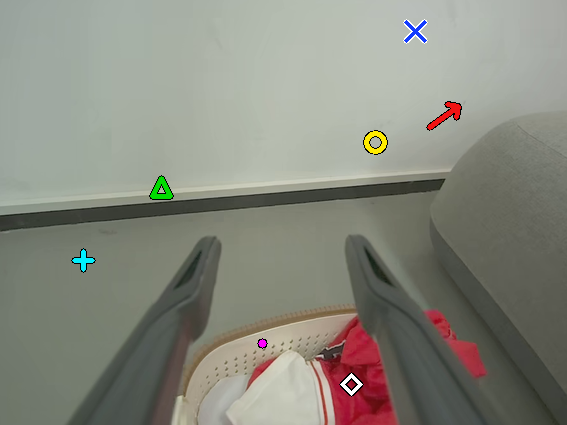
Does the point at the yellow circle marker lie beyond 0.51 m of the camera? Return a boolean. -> True
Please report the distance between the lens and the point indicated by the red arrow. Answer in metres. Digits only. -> 0.713
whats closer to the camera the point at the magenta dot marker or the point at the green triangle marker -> point at the magenta dot marker
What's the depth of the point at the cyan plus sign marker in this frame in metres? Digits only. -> 0.583
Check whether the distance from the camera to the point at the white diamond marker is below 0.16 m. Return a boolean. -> False
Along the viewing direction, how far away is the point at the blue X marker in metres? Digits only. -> 0.575
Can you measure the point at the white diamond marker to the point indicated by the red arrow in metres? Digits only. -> 0.649
